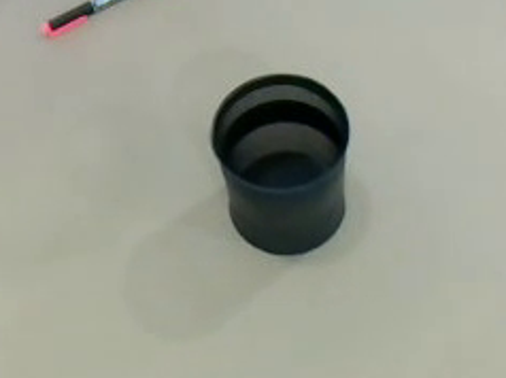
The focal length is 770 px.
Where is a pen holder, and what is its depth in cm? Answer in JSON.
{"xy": [279, 136], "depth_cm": 50.4}
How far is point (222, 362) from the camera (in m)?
0.51
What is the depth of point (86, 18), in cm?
62.2
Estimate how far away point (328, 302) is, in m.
0.52
